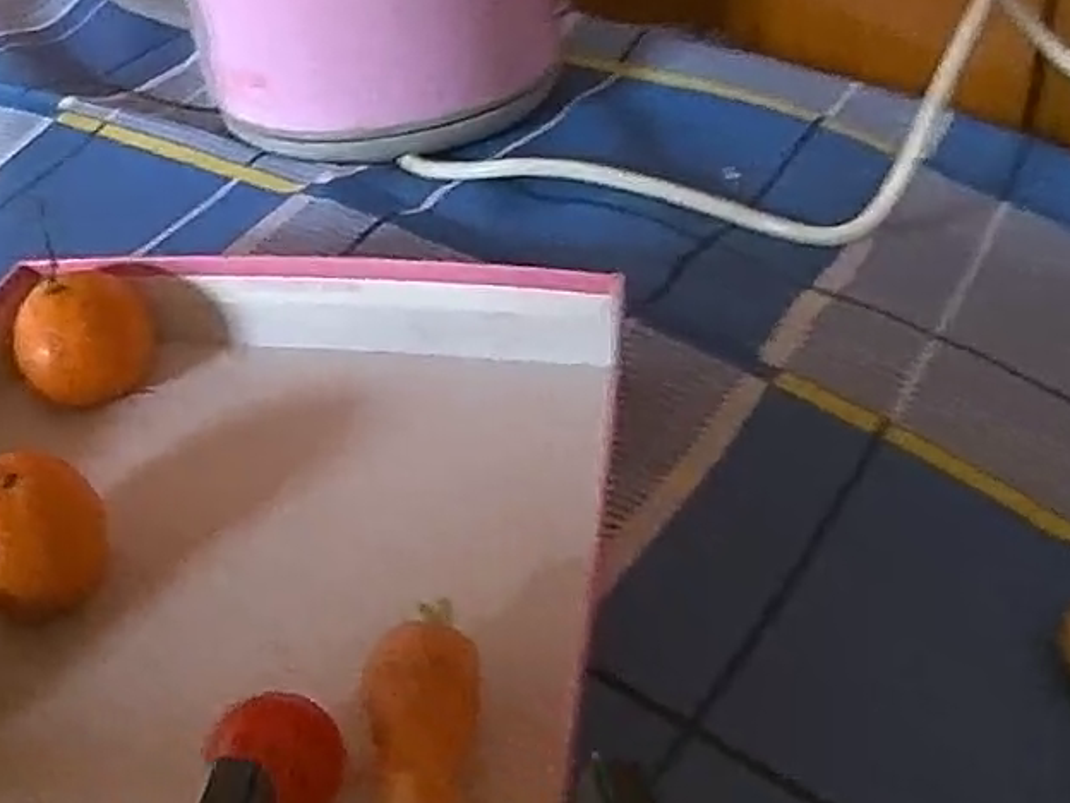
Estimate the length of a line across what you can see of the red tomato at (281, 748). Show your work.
Physical size ~ 2.6 cm
Opposite edges: (232, 707), (337, 795)
Size in the image = sqrt((337 - 232)**2 + (795 - 707)**2) = 137 px
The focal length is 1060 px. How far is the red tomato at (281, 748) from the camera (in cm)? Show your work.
Depth = focal length * physical size / size in the image = 1060 * 2.6 / 137 = 20.1 cm
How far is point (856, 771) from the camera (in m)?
0.204
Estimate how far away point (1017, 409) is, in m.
0.270
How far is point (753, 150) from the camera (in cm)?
37.1
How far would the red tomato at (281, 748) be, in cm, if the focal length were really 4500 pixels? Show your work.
Depth = focal length * physical size / size in the image = 4500 * 2.6 / 137 = 85.4 cm
